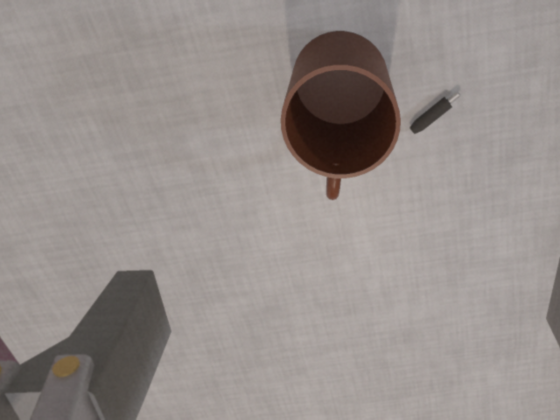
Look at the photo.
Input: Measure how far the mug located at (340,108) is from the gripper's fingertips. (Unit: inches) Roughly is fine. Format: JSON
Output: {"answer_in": 12}
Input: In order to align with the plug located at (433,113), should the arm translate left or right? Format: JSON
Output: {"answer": "right"}
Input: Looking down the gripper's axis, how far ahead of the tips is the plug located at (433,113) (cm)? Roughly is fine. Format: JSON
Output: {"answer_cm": 30}
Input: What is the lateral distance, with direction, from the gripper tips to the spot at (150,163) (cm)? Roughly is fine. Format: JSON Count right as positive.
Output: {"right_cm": -17}
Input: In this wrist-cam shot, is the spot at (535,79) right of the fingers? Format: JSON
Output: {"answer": true}
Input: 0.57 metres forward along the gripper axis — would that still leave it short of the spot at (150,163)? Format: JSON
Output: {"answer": false}
